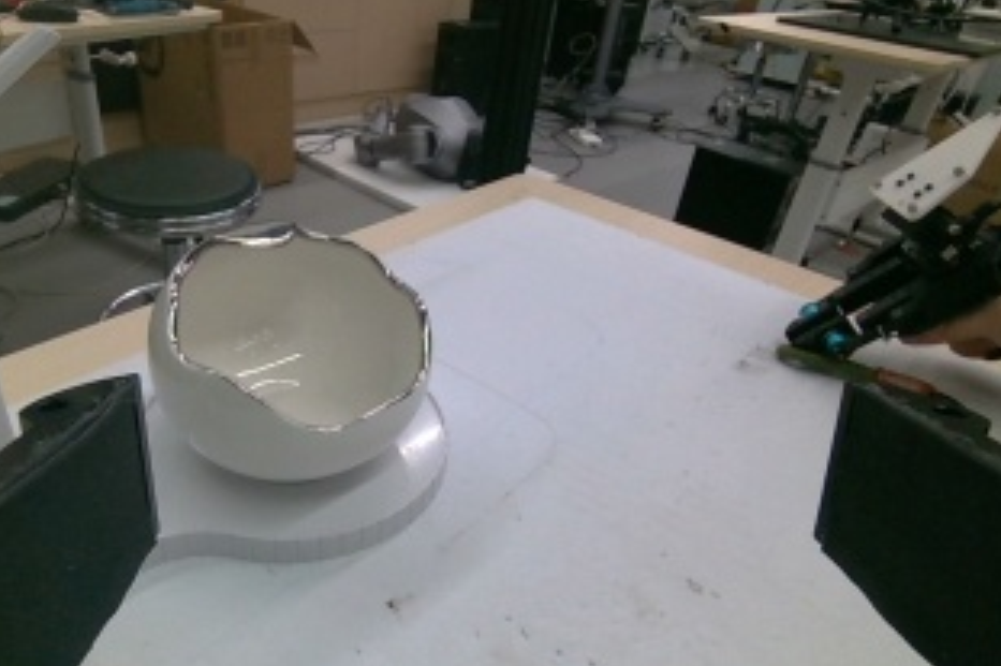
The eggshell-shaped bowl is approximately 13cm in width.
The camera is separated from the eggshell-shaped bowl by 37cm.
